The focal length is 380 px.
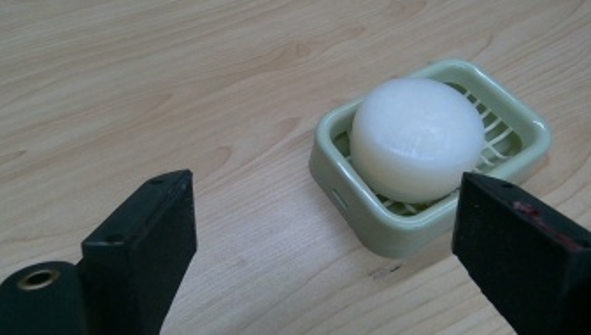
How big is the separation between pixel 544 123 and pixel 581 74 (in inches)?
4.30

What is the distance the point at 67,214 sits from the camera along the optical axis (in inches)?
8.47

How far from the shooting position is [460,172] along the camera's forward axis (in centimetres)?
18.6

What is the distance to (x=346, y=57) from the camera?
0.959ft

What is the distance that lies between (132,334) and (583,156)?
0.924 feet

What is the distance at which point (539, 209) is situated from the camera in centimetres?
7.9

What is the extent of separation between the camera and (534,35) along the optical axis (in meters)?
0.312

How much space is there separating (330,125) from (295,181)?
41mm

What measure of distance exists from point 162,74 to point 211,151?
0.265 feet

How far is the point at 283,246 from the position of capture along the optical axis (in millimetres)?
209

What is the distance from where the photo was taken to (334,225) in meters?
0.217

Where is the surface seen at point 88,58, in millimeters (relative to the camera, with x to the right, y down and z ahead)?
(-156, -82, 284)

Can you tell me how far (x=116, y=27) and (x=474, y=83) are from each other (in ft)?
0.889

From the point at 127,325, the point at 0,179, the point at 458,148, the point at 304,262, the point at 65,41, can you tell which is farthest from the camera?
the point at 65,41

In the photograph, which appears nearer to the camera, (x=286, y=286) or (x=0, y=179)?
(x=286, y=286)

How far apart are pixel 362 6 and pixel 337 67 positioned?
80 mm

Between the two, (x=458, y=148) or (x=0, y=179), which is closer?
(x=458, y=148)

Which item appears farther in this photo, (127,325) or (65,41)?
(65,41)

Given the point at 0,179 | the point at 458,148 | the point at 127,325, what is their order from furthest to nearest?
the point at 0,179 > the point at 458,148 > the point at 127,325

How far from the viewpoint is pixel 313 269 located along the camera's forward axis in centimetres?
20.3

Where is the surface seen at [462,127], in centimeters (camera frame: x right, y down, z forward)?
(8.2, -2.0, 18.8)

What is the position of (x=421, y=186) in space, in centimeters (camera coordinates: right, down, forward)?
(6.1, 1.0, 18.7)

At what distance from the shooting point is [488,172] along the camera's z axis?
218mm
